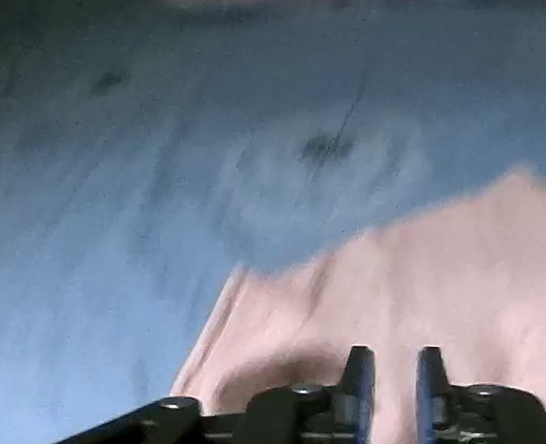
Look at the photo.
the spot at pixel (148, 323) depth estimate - 379 mm
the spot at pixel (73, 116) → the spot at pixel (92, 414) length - 448 mm
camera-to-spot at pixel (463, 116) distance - 506 mm
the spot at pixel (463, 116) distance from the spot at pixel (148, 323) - 325 mm
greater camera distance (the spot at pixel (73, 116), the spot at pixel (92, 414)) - the spot at pixel (73, 116)
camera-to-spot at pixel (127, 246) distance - 450 mm
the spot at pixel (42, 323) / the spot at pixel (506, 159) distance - 372 mm
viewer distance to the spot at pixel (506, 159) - 436 mm
